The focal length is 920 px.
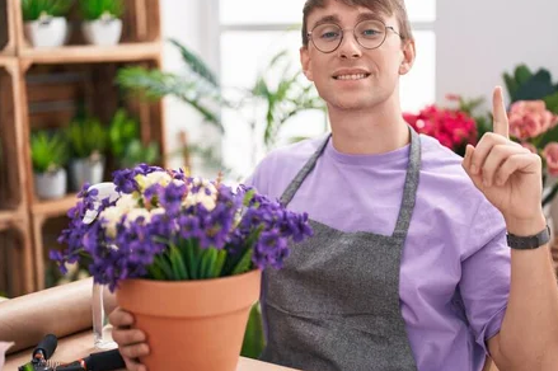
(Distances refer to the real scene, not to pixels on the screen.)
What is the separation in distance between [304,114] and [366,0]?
203cm

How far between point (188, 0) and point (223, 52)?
10.3 inches

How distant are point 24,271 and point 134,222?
2199 mm

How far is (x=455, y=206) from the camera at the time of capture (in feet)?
5.68

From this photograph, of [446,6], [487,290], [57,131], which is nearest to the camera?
[487,290]

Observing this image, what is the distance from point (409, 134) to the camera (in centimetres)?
189

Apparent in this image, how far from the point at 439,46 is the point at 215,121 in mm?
873

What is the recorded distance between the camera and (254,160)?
368 cm

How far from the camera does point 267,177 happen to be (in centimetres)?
202

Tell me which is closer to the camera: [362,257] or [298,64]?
[362,257]

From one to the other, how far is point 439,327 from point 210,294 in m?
0.60

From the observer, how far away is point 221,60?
159 inches

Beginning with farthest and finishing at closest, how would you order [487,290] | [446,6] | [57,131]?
[57,131] → [446,6] → [487,290]

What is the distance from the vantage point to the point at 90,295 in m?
1.64

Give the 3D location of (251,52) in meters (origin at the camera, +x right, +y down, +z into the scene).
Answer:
(-0.12, -0.57, 3.95)

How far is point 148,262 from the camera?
1.19 metres

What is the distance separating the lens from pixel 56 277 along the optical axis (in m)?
3.56

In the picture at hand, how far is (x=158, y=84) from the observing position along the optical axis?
3.30 meters

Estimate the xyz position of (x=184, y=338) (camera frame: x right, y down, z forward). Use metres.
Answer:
(-0.13, 0.21, 1.28)

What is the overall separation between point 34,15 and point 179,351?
2267 millimetres

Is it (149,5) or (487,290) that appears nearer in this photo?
(487,290)

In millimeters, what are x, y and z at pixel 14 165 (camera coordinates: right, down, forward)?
(-905, -67, 3194)

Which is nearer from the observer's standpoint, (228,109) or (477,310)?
(477,310)
